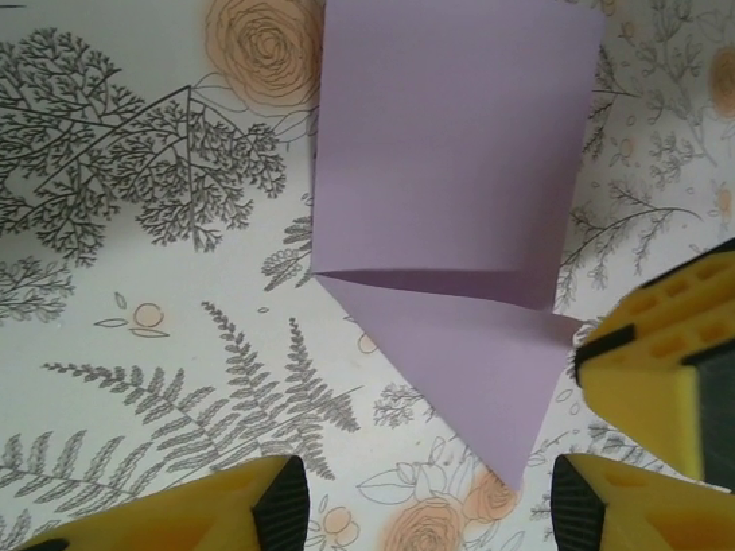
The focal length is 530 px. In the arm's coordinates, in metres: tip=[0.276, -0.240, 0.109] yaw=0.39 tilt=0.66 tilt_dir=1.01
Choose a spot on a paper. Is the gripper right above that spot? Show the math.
Paper: at (458, 82)
Where the gripper would land: (273, 371)
Error right in the image ≈ 0.068 m
Error up in the image ≈ 0.100 m
Image right, in the arm's axes = (cos(yaw), sin(yaw)) = (cos(0.39), sin(0.39)) = (0.925, 0.380)
Image up, in the arm's axes = (-sin(yaw), cos(yaw)) = (-0.380, 0.925)
Move = error right * image right + error up * image up = 0.068 * (0.925, 0.380) + 0.100 * (-0.380, 0.925) = (0.025, 0.118) m
Target = tip + move = (0.276, -0.240) + (0.025, 0.118) = (0.301, -0.122) m
Length of the move = sqrt(0.025^2 + 0.118^2) = 0.121 m
Lined up (within 0.02 m)? 0.121 >= 0.02, so no
